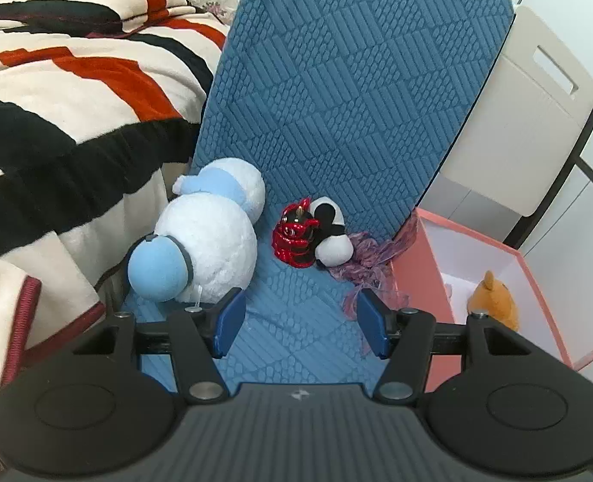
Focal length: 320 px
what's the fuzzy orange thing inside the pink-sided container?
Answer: a plush toy
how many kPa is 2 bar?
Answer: 2 bar is 200 kPa.
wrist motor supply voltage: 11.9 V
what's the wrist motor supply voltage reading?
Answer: The wrist motor supply is reading 11.9 V.
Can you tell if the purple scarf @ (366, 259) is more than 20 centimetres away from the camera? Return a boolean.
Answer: True
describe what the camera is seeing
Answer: A black two-finger gripper with blue pads faces a quilted blue surface holding a large white and blue plush, a small red and black item, a black and white plush and some sheer purple fabric, with a striped blanket on the left and a pink box on the right.
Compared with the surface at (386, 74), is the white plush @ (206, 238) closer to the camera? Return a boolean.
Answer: True
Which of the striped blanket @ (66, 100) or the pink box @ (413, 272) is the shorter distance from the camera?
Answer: The striped blanket
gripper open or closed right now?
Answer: It's open, with a wide gap between the two fingers.
